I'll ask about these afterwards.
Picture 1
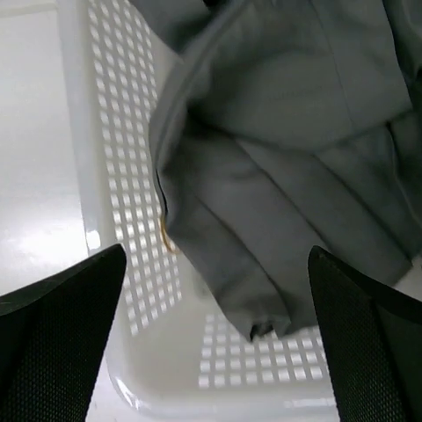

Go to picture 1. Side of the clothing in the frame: right.
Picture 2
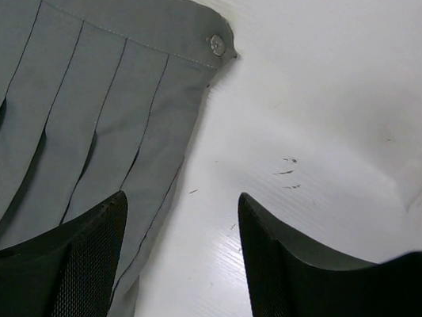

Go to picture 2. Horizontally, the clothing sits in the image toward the left.
